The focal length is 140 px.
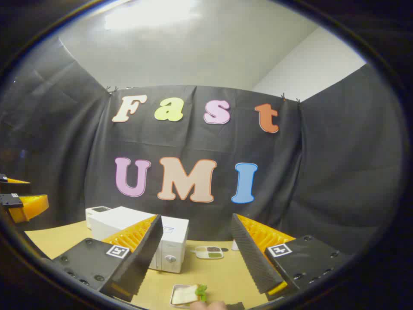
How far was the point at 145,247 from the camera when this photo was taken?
0.248ft

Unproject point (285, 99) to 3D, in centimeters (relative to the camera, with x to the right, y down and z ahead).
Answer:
(72.6, -57.3, 102.0)

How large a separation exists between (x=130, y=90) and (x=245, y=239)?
4.536ft

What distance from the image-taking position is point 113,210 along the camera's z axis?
1.697 ft

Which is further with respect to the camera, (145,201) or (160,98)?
(160,98)

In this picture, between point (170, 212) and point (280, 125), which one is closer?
point (170, 212)

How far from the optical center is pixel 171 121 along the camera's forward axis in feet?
3.03

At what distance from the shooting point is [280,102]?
1.01 meters

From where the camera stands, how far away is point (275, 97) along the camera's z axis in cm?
102.2

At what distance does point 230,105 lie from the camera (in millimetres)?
968

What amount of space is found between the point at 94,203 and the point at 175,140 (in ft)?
2.80

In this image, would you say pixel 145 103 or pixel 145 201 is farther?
pixel 145 103

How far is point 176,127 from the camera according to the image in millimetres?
911

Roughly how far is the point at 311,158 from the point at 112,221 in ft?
4.05

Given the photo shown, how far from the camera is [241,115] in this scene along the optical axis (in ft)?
3.11

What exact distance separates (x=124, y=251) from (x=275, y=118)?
3.787ft

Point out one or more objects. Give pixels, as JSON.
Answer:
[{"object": "microwave oven", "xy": [162, 241]}]

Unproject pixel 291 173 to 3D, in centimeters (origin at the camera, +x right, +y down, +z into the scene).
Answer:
(62.9, 14.8, 87.2)
